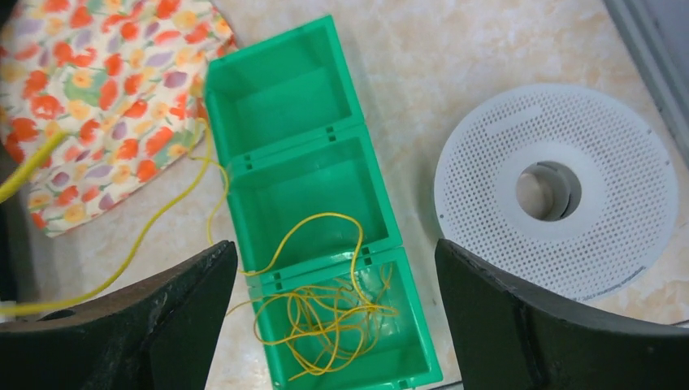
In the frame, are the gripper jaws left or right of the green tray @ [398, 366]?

Left

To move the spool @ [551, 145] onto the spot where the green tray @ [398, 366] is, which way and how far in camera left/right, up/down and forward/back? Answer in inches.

5.3 inches left; 8.2 inches down; 0.8 inches forward

